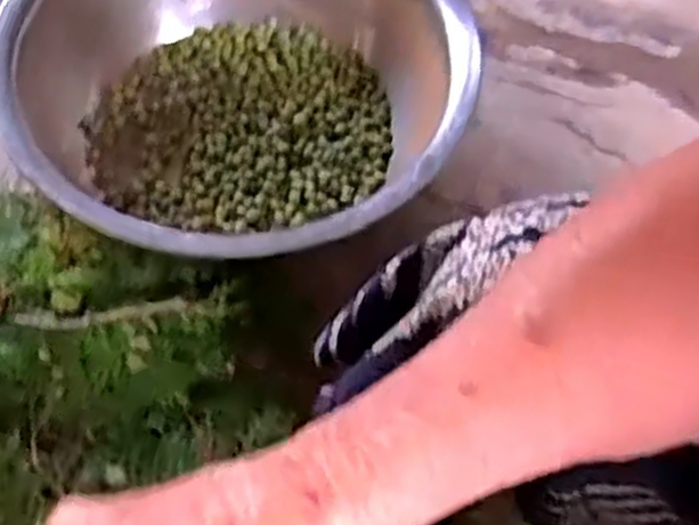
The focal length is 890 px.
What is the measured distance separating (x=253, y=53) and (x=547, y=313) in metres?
0.731

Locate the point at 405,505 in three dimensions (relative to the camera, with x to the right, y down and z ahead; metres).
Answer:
(0.015, 0.070, 0.277)

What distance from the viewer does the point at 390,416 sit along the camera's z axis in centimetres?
29.0

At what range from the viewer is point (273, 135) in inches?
35.88

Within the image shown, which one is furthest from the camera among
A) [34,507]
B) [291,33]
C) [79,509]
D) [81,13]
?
[291,33]

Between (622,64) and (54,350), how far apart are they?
68.1 centimetres

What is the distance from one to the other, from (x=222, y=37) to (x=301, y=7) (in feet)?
0.315

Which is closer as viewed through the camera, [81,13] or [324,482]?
[324,482]

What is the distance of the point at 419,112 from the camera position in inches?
36.55

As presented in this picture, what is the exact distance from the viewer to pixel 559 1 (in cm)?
105.2

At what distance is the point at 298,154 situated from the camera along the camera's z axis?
0.904 meters

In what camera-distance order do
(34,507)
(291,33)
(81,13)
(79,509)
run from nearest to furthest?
(79,509), (34,507), (81,13), (291,33)

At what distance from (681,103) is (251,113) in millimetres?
460

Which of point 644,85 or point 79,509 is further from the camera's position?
point 644,85

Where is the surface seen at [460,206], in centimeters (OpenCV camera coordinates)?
(11.1, -6.1, 95.0)

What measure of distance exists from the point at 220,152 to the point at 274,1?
192 millimetres

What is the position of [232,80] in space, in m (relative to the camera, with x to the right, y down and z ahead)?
(-0.129, -0.199, 0.953)

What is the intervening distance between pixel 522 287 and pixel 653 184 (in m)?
0.060

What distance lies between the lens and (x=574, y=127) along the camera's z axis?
980 millimetres

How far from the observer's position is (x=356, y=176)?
898mm

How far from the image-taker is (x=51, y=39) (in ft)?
2.834

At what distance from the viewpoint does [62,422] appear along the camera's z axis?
0.712m

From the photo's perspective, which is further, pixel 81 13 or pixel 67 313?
pixel 81 13
